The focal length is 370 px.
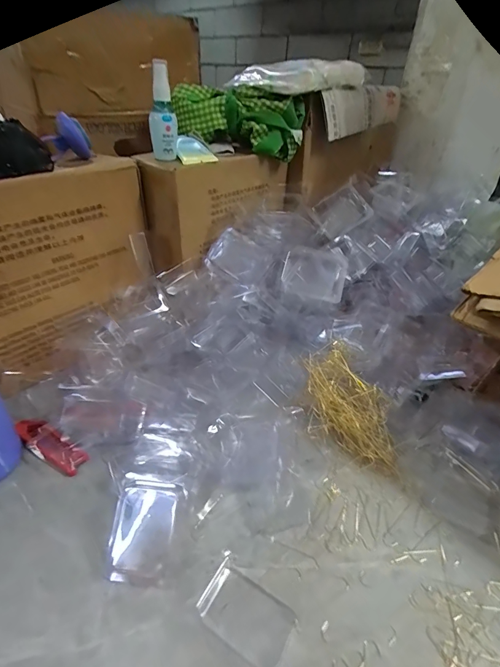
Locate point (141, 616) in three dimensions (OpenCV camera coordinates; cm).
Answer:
(-9.2, 24.0, 31.3)

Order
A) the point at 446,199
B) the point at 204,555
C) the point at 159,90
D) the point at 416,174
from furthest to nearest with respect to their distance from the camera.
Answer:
the point at 416,174
the point at 446,199
the point at 159,90
the point at 204,555

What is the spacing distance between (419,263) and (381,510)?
40.3 centimetres

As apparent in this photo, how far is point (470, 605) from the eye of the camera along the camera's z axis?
330 millimetres

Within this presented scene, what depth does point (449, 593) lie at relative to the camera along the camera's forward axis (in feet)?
1.10

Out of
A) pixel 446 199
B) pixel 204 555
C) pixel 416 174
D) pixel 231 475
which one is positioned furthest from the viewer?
pixel 416 174

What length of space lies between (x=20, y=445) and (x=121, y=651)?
0.805 ft

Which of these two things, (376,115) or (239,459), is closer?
(239,459)

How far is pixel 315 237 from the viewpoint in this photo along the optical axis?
584 millimetres

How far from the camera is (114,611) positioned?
31.4 cm

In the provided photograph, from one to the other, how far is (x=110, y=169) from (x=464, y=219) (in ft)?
1.95

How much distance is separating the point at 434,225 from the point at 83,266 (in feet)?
2.00

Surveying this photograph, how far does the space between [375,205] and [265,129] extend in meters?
0.23

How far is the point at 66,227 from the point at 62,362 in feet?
0.66

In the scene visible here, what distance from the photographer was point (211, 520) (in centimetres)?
38.0

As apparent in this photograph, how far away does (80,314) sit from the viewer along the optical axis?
0.55 metres

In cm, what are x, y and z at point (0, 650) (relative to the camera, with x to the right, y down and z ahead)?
(-19.6, 24.9, 29.0)

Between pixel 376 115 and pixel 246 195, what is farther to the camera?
pixel 376 115

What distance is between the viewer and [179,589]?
1.079 feet

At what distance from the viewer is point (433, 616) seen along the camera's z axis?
0.32 m

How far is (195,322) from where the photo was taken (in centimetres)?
55.3

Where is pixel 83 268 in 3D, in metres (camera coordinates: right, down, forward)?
(-0.241, -0.095, 0.534)

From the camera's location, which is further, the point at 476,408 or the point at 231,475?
the point at 476,408
